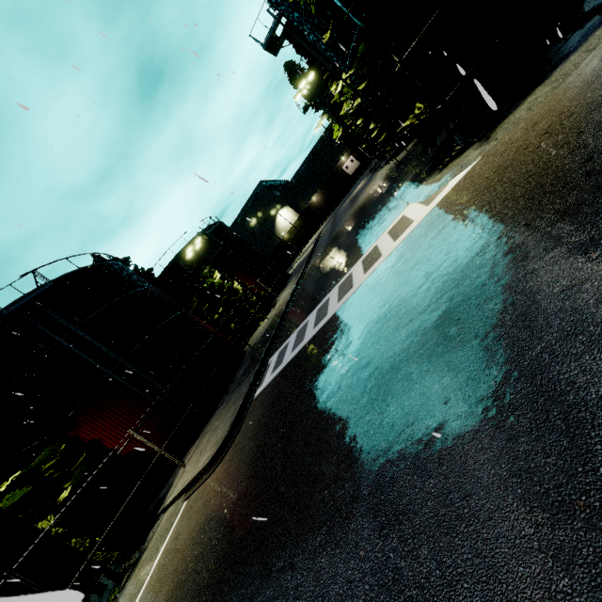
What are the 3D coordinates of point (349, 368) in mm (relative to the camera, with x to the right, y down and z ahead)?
(1018, 1414, 6328)

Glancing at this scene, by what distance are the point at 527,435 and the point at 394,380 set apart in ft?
7.16

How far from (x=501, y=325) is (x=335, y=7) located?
1232 centimetres

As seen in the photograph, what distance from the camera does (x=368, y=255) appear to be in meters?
11.5

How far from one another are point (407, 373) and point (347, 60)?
1850 centimetres

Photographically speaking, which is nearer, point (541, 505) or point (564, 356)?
point (541, 505)

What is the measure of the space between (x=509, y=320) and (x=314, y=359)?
5.78 m

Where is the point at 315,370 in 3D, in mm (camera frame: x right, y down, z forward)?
(390, 1850, 8055)

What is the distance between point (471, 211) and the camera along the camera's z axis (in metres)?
6.28

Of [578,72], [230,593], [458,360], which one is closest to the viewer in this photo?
[458,360]

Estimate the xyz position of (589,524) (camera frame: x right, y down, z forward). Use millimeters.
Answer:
(1794, 1390, 1873)

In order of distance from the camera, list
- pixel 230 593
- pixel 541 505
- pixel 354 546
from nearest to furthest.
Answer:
pixel 541 505 < pixel 354 546 < pixel 230 593

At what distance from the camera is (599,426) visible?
7.04 feet

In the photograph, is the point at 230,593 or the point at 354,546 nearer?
the point at 354,546

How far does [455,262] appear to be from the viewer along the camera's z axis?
543cm

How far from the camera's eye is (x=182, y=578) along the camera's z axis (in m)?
6.58

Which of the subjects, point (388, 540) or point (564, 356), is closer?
point (564, 356)

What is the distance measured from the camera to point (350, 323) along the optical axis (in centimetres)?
815

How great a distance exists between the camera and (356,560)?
3.13 meters

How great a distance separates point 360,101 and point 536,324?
2621 cm

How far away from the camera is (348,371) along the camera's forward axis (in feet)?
20.6

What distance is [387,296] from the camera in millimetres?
7156

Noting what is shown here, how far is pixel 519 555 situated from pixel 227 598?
15.3 ft
